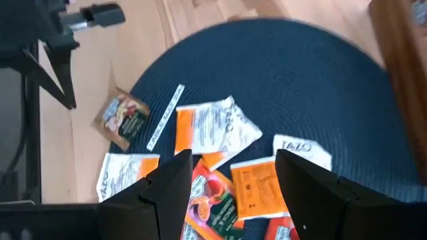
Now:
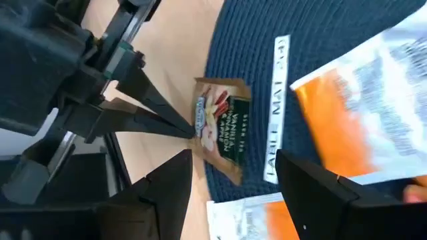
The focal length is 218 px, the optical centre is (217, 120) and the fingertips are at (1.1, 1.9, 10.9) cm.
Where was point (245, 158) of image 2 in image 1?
[134, 140]
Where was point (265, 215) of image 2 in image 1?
[140, 163]
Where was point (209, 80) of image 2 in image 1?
[126, 93]
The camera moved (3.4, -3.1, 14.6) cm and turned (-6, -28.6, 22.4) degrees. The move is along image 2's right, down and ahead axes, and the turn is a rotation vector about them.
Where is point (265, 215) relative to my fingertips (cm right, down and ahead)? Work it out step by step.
Match in image 1: (140, 163)
Lens distortion: small
Without the rotation = (140, 163) rotated by (6, 28.6, -22.4) degrees = (267, 143)
Shift in y = 143 - 215 = -72 px
Pixels from centre = 143 - 120 = 23 px
Depth = (focal length * move down - pixels from centre * move ahead) / shift = (218 * (-3.1) - 23 * 14.6) / (-72) = (-675.8 - 335.8) / (-72) = -1011.6 / (-72) = 14.1 cm
Right of the camera = (x - centre x) * depth / focal length = (265 - 217) * 14.1 / 218 = 3.1 cm
Down from the camera = (y - centre y) * depth / focal length = (215 - 120) * 14.1 / 218 = 6.1 cm
Offset = (right, down, depth) - fingertips = (3.1, 6.1, 14.1) - (1.1, 1.9, 10.9) = (2.0, 4.2, 3.2) cm
Would the fingertips close on that exact spot? no
